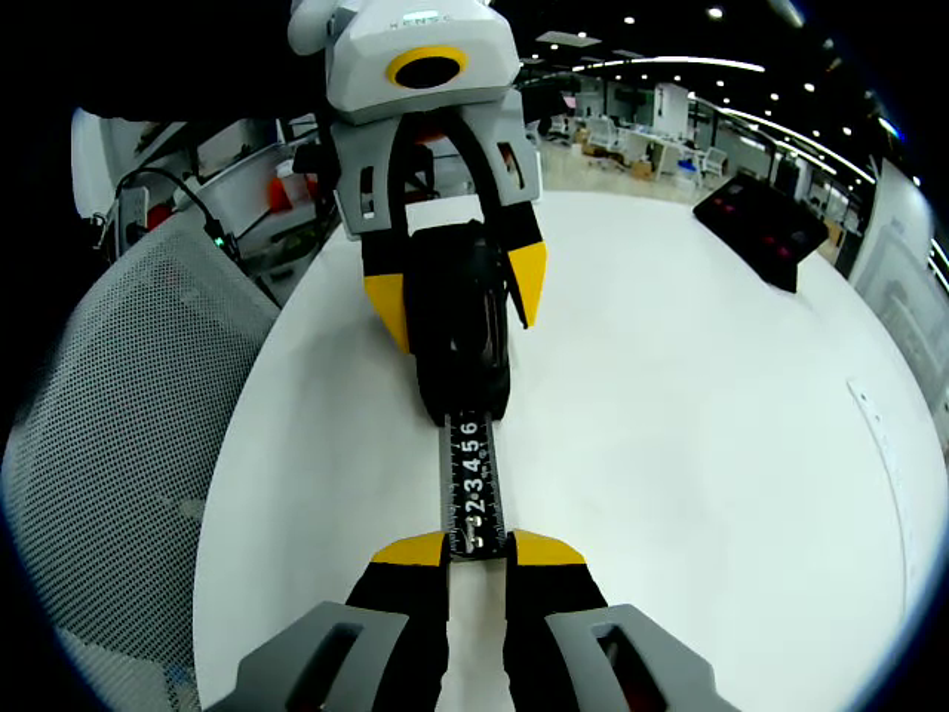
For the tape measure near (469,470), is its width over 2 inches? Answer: no
